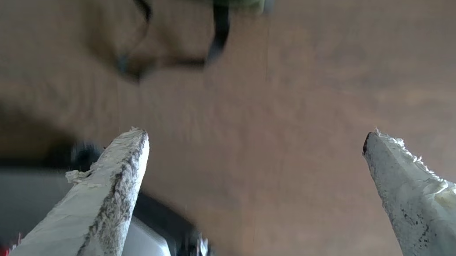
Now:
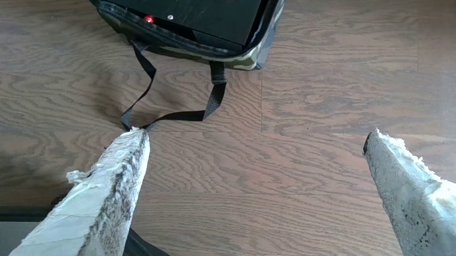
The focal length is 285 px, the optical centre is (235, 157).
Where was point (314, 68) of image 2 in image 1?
[327, 13]
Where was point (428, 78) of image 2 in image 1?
[451, 30]
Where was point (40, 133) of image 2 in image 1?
[29, 77]
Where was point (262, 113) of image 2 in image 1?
[267, 63]
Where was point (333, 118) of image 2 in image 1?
[343, 71]
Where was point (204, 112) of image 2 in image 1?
[205, 62]
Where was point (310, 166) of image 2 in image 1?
[314, 121]
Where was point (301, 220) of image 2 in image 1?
[301, 176]
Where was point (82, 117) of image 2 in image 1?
[74, 60]
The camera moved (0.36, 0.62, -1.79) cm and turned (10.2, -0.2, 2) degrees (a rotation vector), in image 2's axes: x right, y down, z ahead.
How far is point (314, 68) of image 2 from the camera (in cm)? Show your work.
Same point in image 1: (327, 13)
Lens distortion: small
Corrected for the turn = (327, 13) rotated by (-10.2, 0.2, -2) degrees = (318, 69)
Parallax in x = 318 - 314 = 4 px, too small to triangulate
Estimated depth: about 58.7 cm
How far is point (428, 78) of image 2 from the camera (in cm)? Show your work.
Same point in image 1: (451, 30)
Lens distortion: small
Corrected for the turn = (451, 30) rotated by (-10.2, 0.2, -2) degrees = (436, 80)
Parallax in x = 436 - 428 = 8 px, too small to triangulate
Estimated depth: about 57.7 cm
